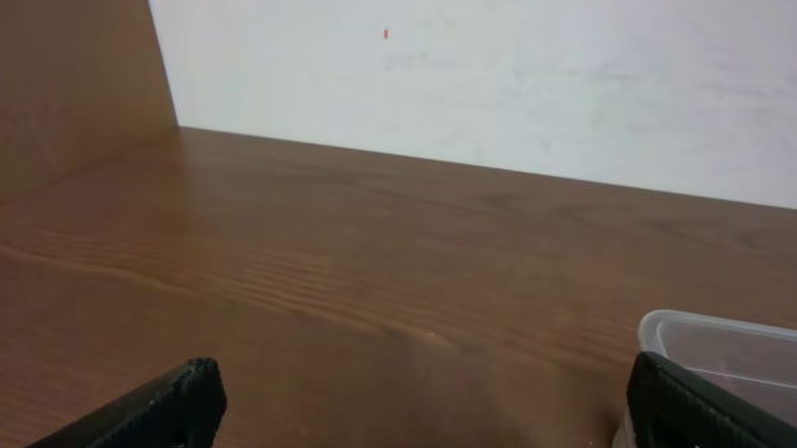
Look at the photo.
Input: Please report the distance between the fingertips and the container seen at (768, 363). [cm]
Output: 22 centimeters
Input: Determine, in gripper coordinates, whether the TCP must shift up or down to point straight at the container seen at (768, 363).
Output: down
